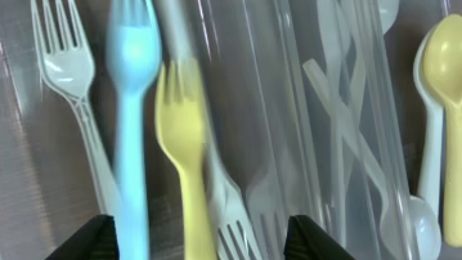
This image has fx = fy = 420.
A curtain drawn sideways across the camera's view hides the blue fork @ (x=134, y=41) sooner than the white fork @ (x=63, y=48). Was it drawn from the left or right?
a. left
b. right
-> b
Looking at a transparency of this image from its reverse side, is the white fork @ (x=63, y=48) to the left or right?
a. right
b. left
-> a
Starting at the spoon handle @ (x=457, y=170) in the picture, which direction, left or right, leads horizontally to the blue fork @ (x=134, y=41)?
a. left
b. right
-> a
